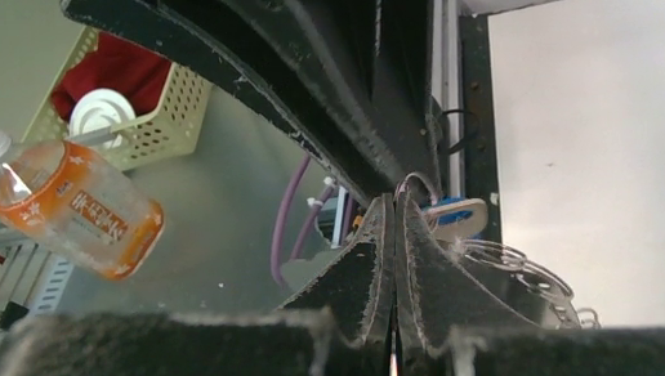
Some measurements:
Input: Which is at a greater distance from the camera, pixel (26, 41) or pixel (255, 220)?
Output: Pixel (26, 41) lies farther out.
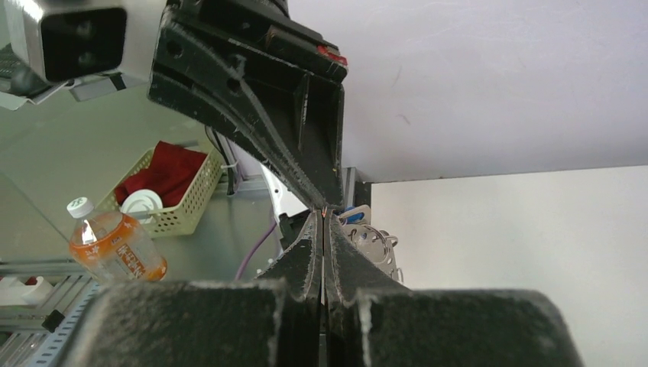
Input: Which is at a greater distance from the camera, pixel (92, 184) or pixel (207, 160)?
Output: Pixel (92, 184) lies farther out.
